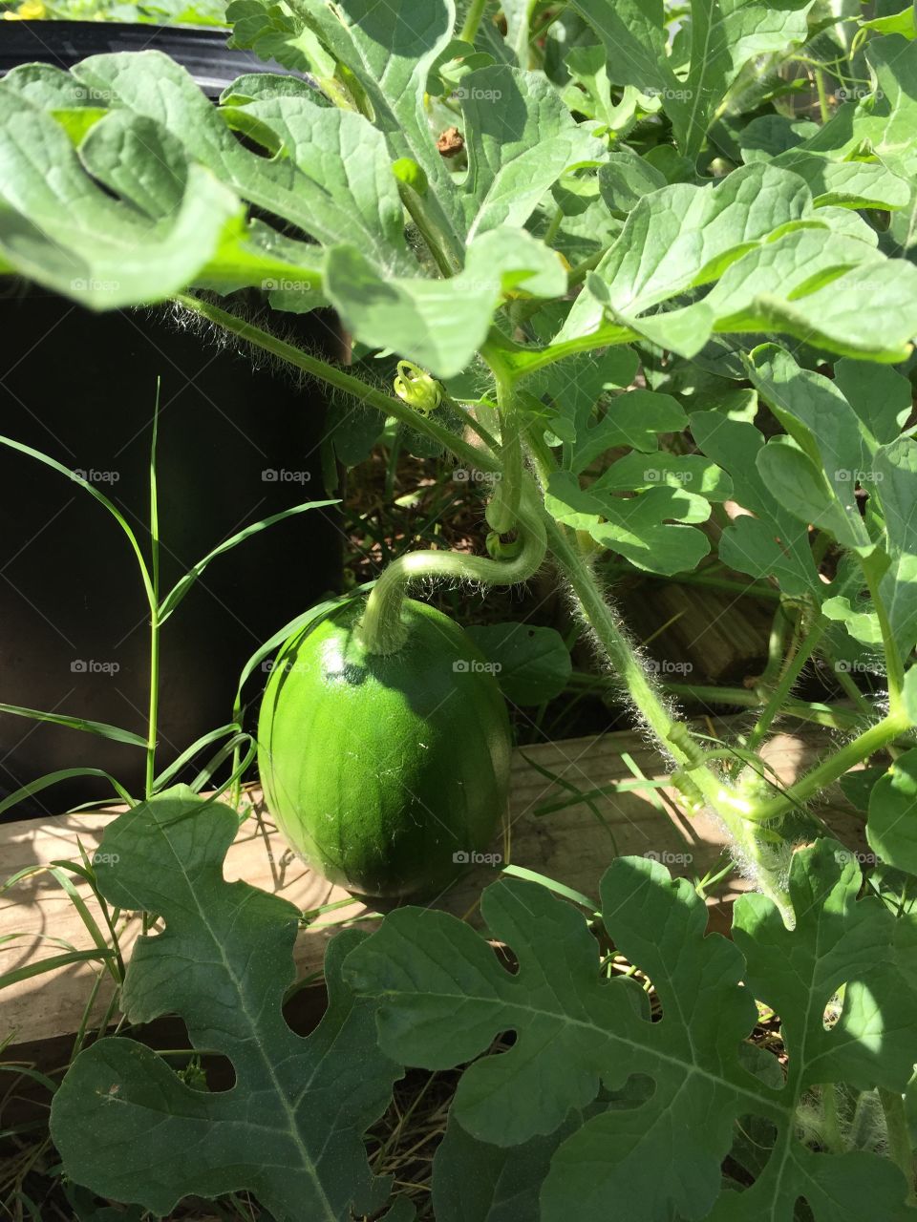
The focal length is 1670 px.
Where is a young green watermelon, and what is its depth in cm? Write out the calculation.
Pixel: (385, 753)
Opposite edges: (361, 601), (407, 895)
Size in pixels = sqrt((407 - 361)^2 + (895 - 601)^2) = 298 px
Real size: about 11.1 cm
Depth = focal length * real size / size in pixels = 1670 * 11.1 / 298 = 62.2 cm
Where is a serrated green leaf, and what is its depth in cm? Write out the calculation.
Pixel: (290, 181)
Opposite edges: (87, 59), (415, 262)
Size in pixels = sqrt((415 - 87)^2 + (262 - 59)^2) = 386 px
Real size: about 10.5 cm
Depth = focal length * real size / size in pixels = 1670 * 10.5 / 386 = 45.4 cm
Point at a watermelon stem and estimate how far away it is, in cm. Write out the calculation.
Pixel: (449, 566)
Opposite edges: (358, 629), (544, 529)
Size in pixels = sqrt((544 - 358)^2 + (629 - 529)^2) = 211 px
Real size: about 7.2 cm
Depth = focal length * real size / size in pixels = 1670 * 7.2 / 211 = 57.0 cm
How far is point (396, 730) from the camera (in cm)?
61.5
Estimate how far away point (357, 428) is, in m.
0.733
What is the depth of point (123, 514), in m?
0.677
